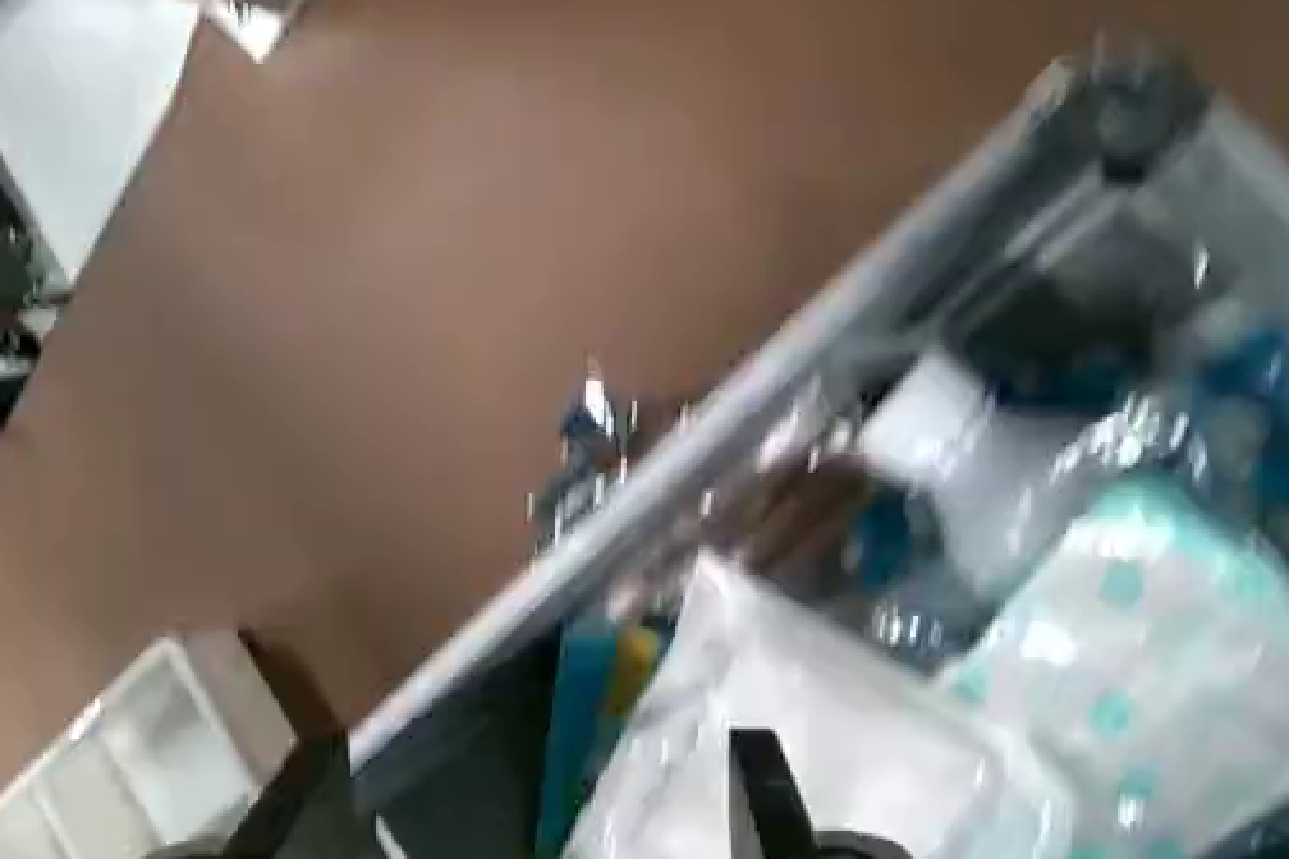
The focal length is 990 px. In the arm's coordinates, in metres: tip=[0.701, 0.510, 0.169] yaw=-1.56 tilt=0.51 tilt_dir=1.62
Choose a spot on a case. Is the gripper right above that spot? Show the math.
Case: pixel (520, 617)
Going straight down, the gripper lands at: (757, 596)
Gap right in the picture ~ -0.036 m
Gap up in the picture ~ 0.004 m
Picture right, in the arm's axes = (cos(yaw), sin(yaw)) = (cos(-1.56), sin(-1.56)) = (0.011, -1.000)
Picture up, in the arm's axes = (-sin(yaw), cos(yaw)) = (1.000, 0.011)
Move = gap right * picture right + gap up * picture up = -0.036 * (0.011, -1.000) + 0.004 * (1.000, 0.011) = (0.004, 0.036) m
New position = tip + move = (0.701, 0.510) + (0.004, 0.036) = (0.705, 0.546) m
Length of the move = sqrt(0.004**2 + 0.036**2) = 0.036 m
Lined up (within 0.02 m)? 0.036 >= 0.02, so no
